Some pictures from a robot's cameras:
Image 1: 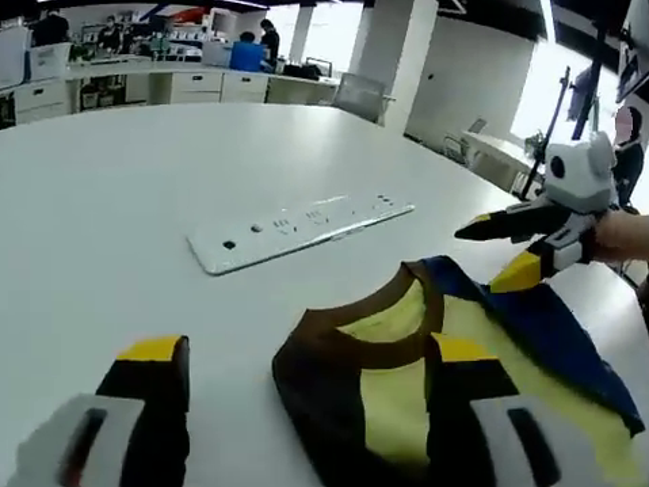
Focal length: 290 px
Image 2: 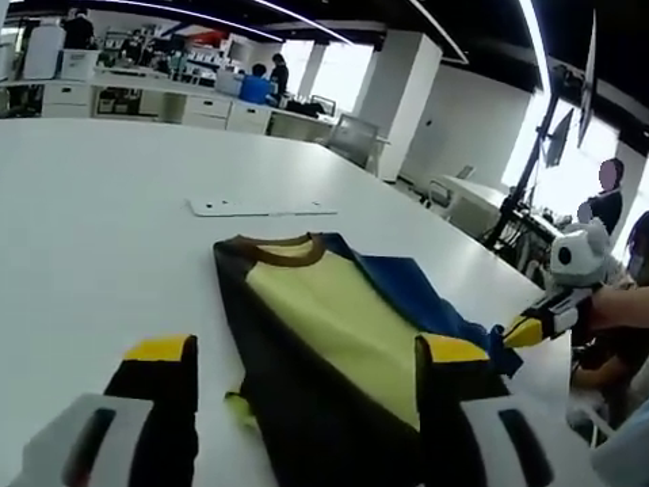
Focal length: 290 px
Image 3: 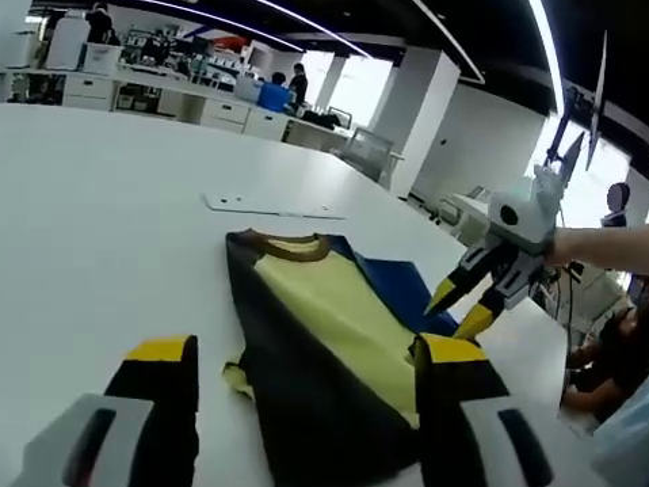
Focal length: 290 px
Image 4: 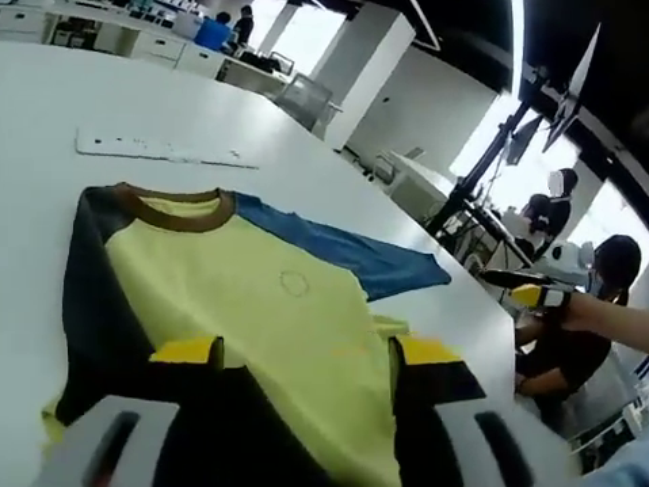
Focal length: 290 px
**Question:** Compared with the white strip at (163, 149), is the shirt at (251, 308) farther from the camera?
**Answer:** no

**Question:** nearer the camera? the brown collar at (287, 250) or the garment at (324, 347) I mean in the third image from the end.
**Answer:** garment

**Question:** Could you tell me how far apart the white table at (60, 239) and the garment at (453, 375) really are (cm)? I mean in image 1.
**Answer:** 29

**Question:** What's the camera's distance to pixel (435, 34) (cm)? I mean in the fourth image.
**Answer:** 353

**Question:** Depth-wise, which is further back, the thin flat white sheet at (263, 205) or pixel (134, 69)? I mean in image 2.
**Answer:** pixel (134, 69)

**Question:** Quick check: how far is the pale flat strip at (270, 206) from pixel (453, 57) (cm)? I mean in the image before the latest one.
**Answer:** 488

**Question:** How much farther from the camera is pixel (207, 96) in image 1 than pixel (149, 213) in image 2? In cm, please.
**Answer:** 141

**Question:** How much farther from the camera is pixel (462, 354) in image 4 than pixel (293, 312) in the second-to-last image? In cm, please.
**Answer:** 8

